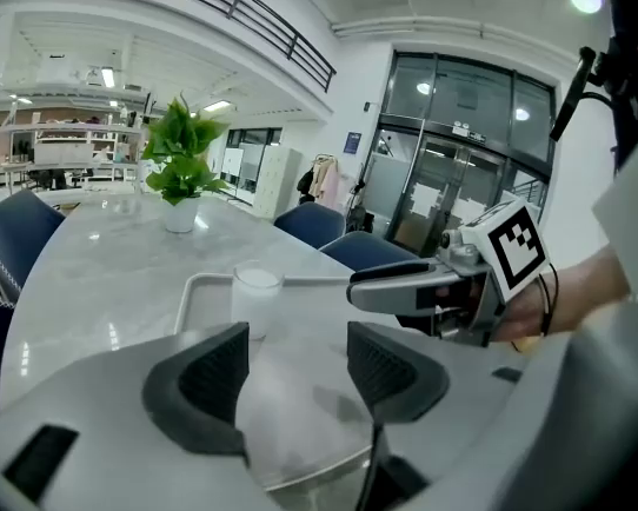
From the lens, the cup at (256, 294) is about 172 mm away.
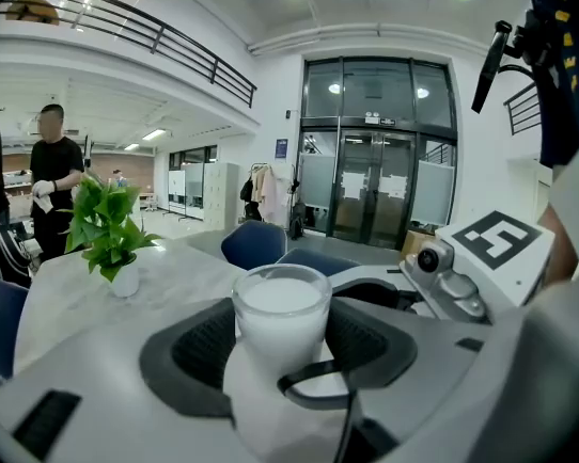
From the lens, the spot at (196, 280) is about 454 mm away.
